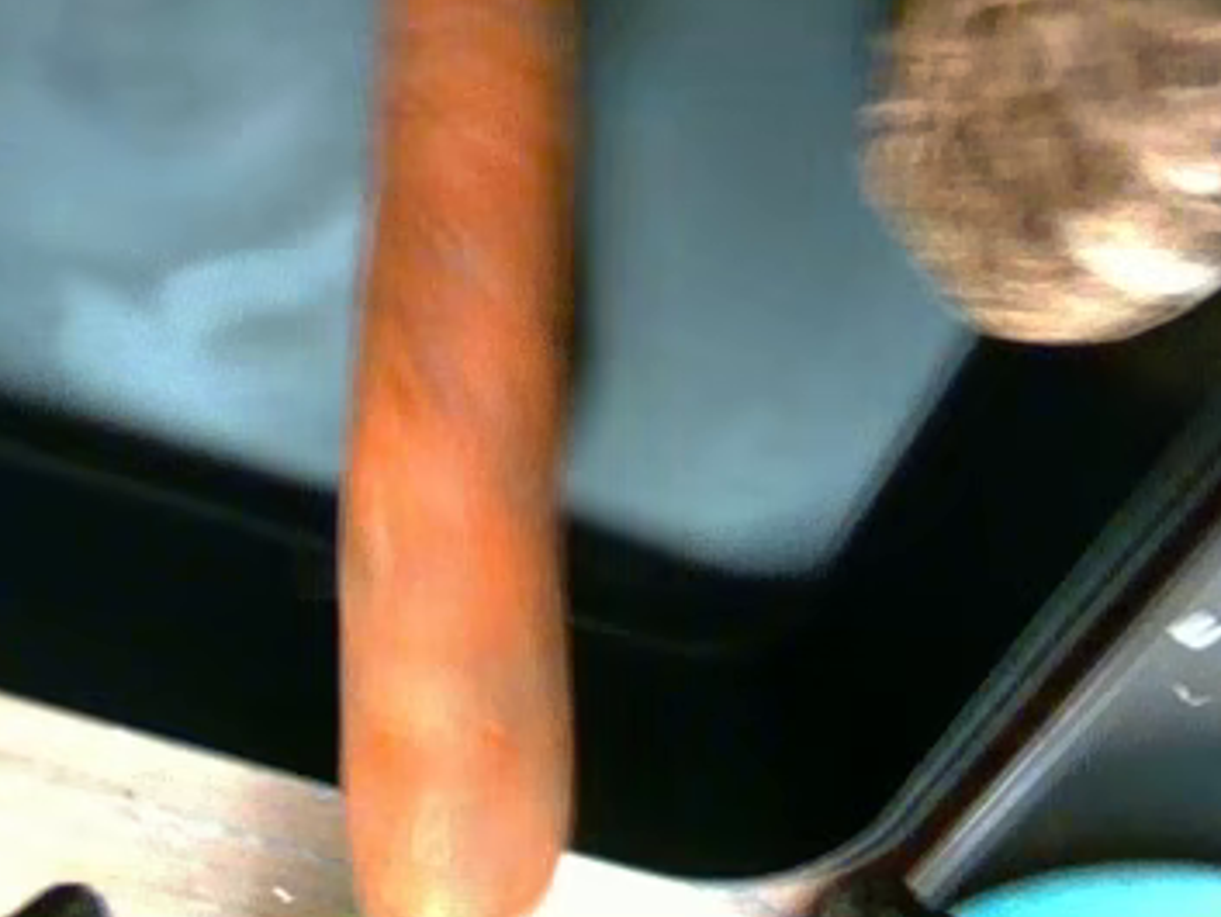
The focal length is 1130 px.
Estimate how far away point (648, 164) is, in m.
0.14
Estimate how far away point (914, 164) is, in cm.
12.2
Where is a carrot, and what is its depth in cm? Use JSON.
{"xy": [451, 493], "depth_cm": 12.1}
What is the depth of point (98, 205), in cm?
15.5
